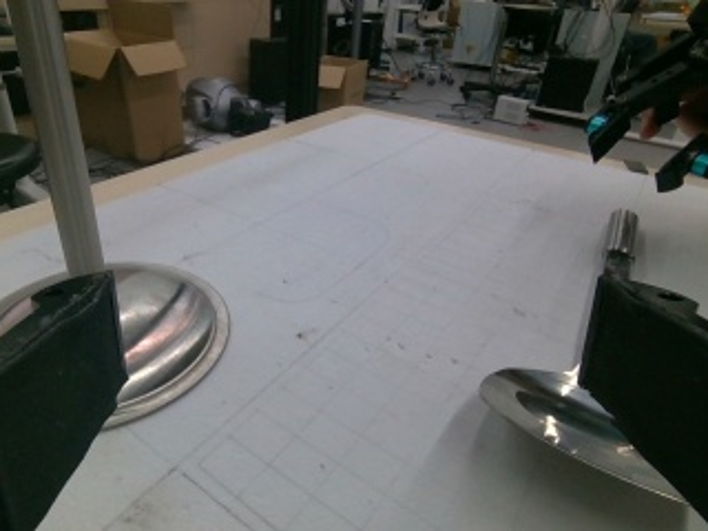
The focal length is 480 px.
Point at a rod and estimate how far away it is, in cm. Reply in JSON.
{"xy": [80, 204], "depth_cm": 23.1}
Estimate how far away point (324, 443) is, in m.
0.217
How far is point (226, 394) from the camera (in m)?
0.240
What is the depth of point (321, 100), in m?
2.741
